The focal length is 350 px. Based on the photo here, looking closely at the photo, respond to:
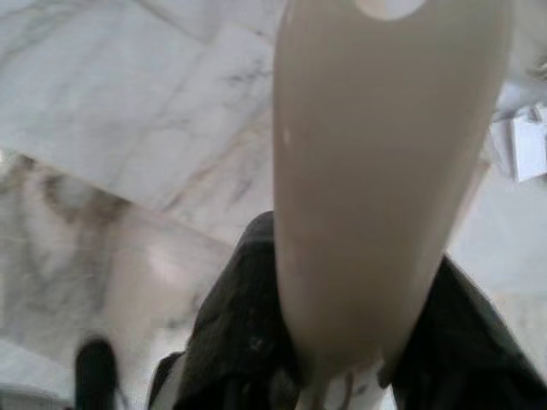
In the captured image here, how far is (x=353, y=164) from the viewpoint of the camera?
6.4 cm

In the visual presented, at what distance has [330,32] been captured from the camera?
6.0 cm

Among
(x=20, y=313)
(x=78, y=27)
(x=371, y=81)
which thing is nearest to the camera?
(x=371, y=81)

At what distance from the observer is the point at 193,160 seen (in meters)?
0.68

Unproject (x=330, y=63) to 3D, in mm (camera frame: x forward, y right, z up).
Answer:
(61, 10, 25)

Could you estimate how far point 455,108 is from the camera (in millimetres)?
61

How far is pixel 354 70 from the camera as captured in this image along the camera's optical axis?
2.38 inches

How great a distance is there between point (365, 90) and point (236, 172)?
63.2 cm

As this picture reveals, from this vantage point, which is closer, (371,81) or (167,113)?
(371,81)

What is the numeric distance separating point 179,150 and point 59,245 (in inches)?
11.35

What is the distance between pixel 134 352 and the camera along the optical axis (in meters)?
0.64

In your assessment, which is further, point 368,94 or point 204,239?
point 204,239

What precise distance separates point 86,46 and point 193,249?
50.5cm

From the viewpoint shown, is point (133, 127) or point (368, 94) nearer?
point (368, 94)

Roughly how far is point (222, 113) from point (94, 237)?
34.6 cm

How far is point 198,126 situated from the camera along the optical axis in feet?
2.27

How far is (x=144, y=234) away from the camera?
65.8 cm

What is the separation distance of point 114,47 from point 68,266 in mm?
466

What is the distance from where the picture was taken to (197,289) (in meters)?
0.65

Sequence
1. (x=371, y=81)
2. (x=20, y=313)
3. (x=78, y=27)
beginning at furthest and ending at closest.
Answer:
(x=78, y=27) > (x=20, y=313) > (x=371, y=81)

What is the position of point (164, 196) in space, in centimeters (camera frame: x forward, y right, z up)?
(66.9, -21.0, 1.0)

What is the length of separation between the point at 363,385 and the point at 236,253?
0.03 meters

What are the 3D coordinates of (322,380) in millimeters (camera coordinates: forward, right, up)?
(62, 9, -32)
